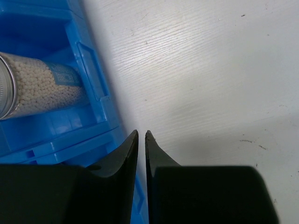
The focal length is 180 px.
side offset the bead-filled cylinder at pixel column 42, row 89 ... 93 mm left
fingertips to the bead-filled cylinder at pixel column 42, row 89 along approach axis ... 42 mm
